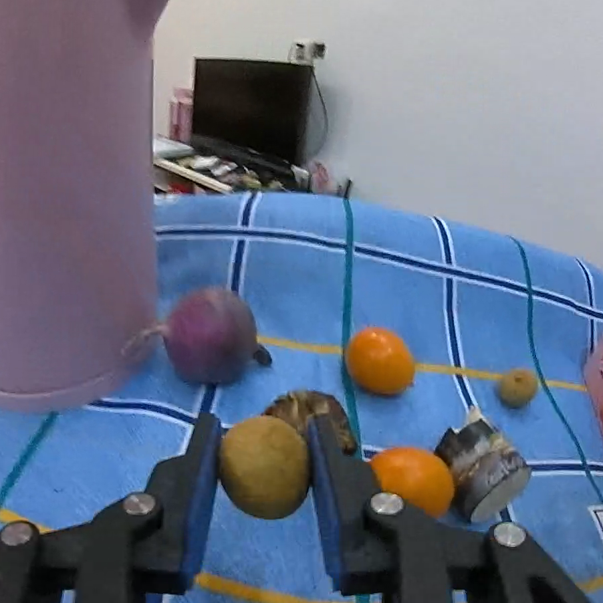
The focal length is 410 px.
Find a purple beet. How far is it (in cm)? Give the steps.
Pixel: (209, 333)
Edges: (192, 292), (230, 382)
Size in pixels = √((230 − 192)² + (382 − 292)²) = 98 px
Real size ≈ 5.2 cm
Distance from the camera = focal length × real size / size in pixels = 410 × 5.2 / 98 = 21.8 cm
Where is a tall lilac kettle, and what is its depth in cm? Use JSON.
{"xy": [20, 55], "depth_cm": 10.6}
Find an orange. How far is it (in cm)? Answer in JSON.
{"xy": [410, 472], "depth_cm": 15.0}
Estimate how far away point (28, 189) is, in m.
0.137
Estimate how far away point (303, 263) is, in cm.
28.5
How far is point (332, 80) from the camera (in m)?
1.486
